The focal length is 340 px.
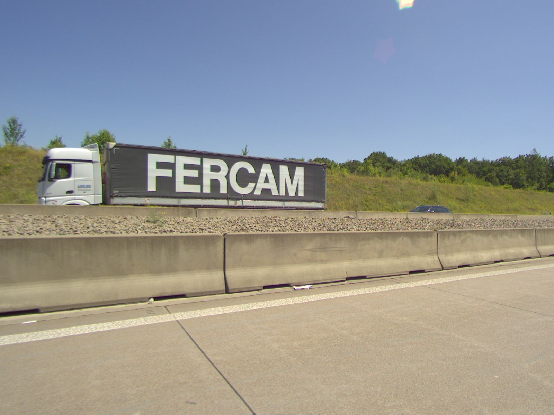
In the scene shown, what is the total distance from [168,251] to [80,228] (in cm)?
213

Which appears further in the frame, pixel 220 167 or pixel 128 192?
pixel 220 167

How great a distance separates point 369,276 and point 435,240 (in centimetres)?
278

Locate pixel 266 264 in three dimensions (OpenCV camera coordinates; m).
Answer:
(-0.20, 1.07, 6.68)

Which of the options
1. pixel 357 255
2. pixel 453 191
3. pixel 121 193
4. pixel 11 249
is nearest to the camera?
pixel 11 249

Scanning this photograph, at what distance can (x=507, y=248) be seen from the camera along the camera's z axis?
11.2 meters

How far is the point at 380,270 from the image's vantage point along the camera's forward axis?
7.90 metres

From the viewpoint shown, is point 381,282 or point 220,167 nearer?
point 381,282

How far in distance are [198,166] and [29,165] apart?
17.5 metres

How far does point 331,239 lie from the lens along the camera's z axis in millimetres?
7383

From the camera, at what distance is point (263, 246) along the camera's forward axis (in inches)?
259

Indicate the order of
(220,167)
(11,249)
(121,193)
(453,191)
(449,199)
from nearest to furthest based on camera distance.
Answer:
1. (11,249)
2. (121,193)
3. (220,167)
4. (449,199)
5. (453,191)

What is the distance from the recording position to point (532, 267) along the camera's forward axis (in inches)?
362

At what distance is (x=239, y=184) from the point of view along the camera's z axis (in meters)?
20.5

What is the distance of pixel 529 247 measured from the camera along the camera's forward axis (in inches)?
477

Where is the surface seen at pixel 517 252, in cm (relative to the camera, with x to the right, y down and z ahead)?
(828, 148, 1149)

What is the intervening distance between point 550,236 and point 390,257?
30.5 ft

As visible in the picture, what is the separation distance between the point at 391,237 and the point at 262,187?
13.8 meters

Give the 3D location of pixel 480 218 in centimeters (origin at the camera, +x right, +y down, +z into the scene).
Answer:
(907, 48, 1494)

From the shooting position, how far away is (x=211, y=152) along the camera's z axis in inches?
776

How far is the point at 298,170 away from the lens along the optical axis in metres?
22.8

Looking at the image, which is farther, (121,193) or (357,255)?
(121,193)

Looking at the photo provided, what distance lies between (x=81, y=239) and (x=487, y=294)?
6848mm
